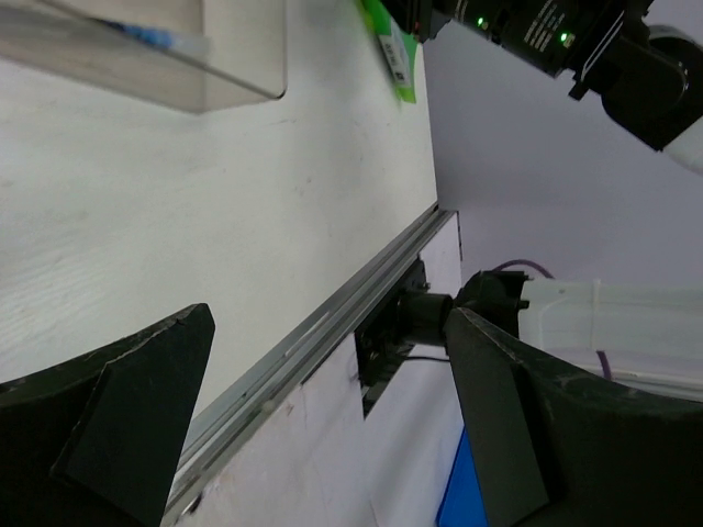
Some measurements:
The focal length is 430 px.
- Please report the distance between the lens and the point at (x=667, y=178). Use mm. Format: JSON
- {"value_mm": 583}
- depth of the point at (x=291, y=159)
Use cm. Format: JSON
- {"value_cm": 33.6}
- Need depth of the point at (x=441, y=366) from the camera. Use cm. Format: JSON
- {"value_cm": 71.7}
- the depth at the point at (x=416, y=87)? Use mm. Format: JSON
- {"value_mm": 570}
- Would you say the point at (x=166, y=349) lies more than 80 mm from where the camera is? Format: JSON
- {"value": true}
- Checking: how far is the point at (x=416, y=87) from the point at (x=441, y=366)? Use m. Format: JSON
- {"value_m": 0.434}
